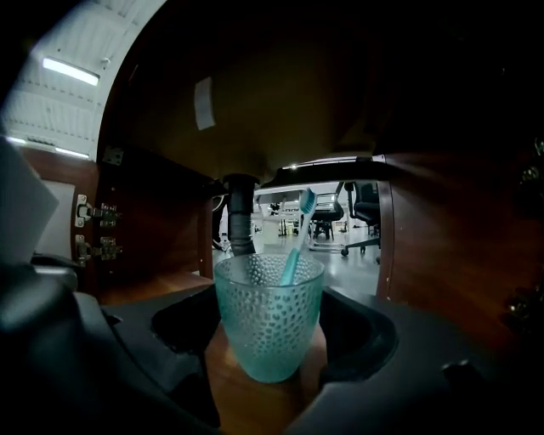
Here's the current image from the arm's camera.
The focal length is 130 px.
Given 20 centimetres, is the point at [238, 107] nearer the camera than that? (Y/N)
Y
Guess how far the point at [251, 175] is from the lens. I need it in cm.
The point at [251, 175] sits about 17.9 centimetres away.
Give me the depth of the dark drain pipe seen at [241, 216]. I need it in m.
0.180 metres, roughly.
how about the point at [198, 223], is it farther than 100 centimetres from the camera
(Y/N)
N
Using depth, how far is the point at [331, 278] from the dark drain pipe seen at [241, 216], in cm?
Approximately 68.4 centimetres.
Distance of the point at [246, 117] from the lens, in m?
The point at [246, 117] sits about 0.116 metres away.
